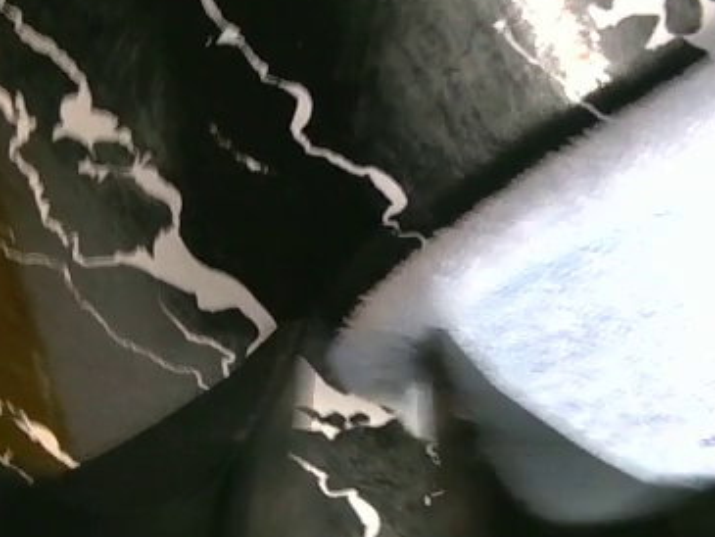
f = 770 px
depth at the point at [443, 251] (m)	0.143
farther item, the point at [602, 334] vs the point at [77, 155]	point at [602, 334]
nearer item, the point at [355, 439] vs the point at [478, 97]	point at [478, 97]
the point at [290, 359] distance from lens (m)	0.117
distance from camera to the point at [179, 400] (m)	0.159
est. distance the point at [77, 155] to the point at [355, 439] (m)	0.082
